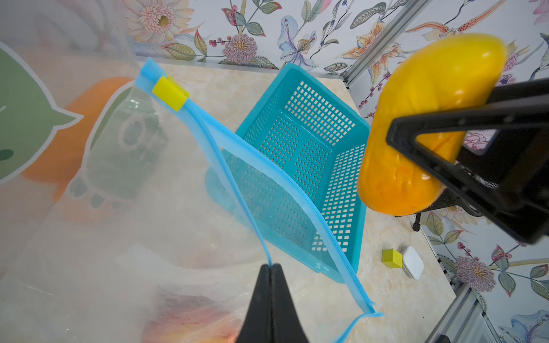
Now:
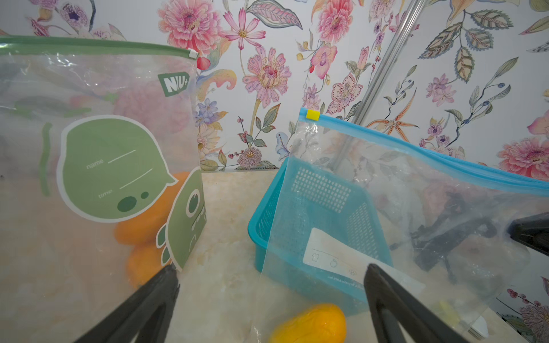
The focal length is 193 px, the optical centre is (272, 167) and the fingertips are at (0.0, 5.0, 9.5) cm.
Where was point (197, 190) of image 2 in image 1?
[137, 115]
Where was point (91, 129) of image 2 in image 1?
out of view
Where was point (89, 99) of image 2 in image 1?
out of view
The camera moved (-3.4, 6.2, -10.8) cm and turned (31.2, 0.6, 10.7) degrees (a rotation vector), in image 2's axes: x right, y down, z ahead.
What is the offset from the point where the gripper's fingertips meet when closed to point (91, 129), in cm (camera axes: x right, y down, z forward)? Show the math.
Same point in image 1: out of view, so can't triangulate
Depth ≈ 16.4 cm
Right of the camera ≈ -15.4 cm
Down from the camera ≈ -3.0 cm
Offset = (right, down, depth) - fingertips = (-15.4, -3.0, 16.4) - (0.0, 5.0, 9.5) = (-15.4, -8.0, 6.9) cm
Between the fingers? no
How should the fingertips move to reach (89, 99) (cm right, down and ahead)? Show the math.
Same point in image 1: out of view, so can't triangulate
Depth ≈ 16.7 cm
Right of the camera ≈ -15.9 cm
Down from the camera ≈ -5.5 cm
Offset = (right, down, depth) - fingertips = (-15.9, -5.5, 16.7) - (0.0, 5.0, 9.5) = (-15.9, -10.5, 7.2) cm
Between the fingers? no
